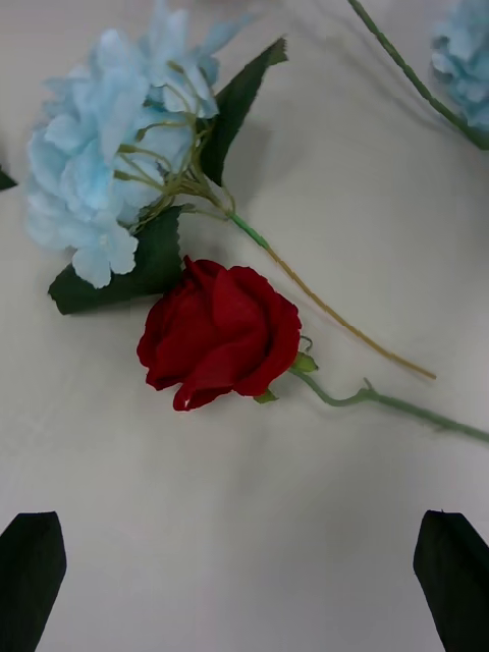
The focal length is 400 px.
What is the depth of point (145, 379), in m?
0.239
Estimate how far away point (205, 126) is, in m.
0.236
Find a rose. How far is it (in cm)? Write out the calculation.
Location: (213, 331)
Endpoints: (174, 406), (262, 277)
Size in the image = √((262 - 174)² + (406 - 277)²) = 156 px
Real size ≈ 8.1 cm
Depth = focal length · real size / size in the image = 400 · 8.1 / 156 = 20.8 cm
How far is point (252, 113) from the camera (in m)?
0.296
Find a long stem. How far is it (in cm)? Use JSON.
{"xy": [234, 218], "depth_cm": 26.4}
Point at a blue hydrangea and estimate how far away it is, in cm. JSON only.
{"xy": [460, 55], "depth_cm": 34.7}
